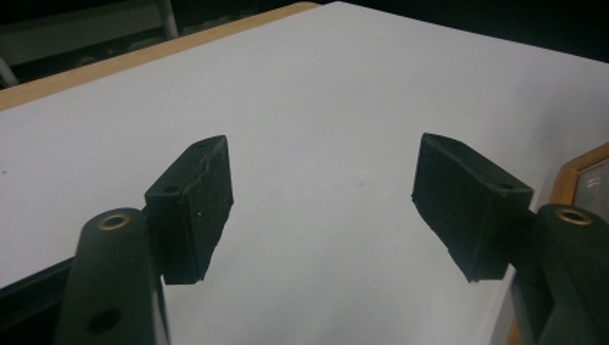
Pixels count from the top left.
the spot at column 530, row 69 depth from viewpoint (m):
0.405
the spot at column 494, row 109 camera depth (m):
0.322
the spot at column 555, row 176 distance to camera (m):
0.247
